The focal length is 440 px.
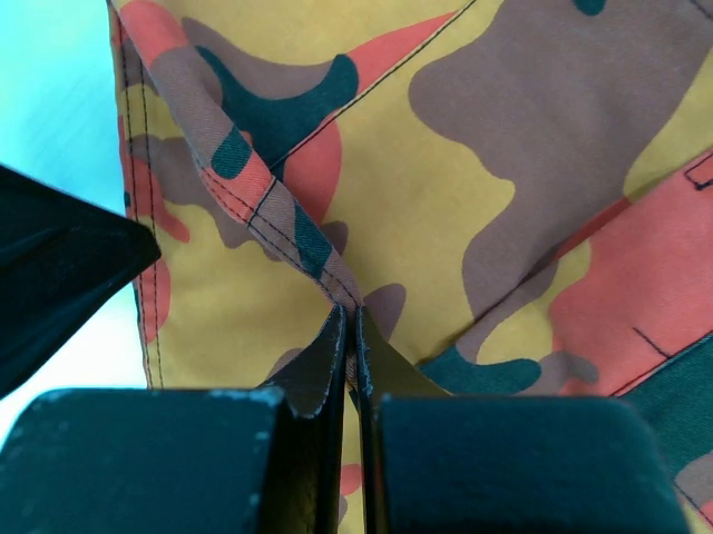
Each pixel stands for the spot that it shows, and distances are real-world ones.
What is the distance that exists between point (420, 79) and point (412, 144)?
23 mm

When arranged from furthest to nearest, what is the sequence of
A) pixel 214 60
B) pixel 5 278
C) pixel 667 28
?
pixel 214 60
pixel 667 28
pixel 5 278

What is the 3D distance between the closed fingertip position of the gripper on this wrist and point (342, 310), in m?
0.010

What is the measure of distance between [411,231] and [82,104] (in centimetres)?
13.4

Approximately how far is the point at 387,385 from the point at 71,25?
178mm

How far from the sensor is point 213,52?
0.157 meters

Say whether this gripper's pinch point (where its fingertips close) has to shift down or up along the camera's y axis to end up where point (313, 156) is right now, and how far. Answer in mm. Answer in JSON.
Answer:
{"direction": "up", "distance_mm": 58}

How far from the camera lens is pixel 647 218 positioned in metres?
0.139

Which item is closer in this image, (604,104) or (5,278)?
(5,278)

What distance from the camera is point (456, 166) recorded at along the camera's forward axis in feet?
0.506

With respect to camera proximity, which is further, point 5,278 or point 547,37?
point 547,37

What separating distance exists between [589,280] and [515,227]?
31 millimetres

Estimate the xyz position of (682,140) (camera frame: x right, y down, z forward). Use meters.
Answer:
(0.103, -0.040, 0.137)

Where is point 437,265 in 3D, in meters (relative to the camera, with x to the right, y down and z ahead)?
(0.028, 0.000, 0.157)

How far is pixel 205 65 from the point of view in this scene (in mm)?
155

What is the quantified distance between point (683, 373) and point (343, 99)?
145 mm

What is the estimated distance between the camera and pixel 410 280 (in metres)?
0.159

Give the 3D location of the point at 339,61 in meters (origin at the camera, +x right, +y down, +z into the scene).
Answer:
(-0.007, -0.073, 0.155)

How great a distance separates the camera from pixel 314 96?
0.156m

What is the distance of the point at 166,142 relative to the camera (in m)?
0.163

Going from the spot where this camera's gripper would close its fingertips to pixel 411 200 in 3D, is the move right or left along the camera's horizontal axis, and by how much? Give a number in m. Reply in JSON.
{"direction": "right", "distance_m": 0.022}

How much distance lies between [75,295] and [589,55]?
0.176m

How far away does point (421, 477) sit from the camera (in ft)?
0.098

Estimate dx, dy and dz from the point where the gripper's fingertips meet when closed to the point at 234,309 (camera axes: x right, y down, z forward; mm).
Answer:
(-44, -2, 15)

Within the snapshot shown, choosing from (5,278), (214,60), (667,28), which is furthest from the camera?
(214,60)

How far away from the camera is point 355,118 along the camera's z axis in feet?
0.513
